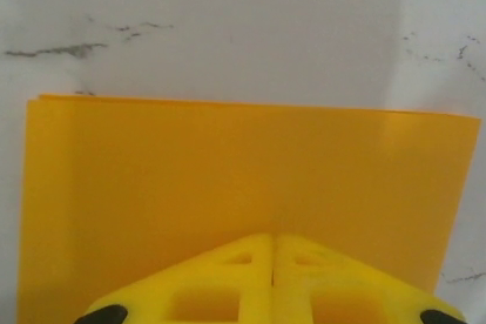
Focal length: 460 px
Getting the TCP in line with the flat sheet at [248, 167] takes 0.5 cm to the left and 2.3 cm up.
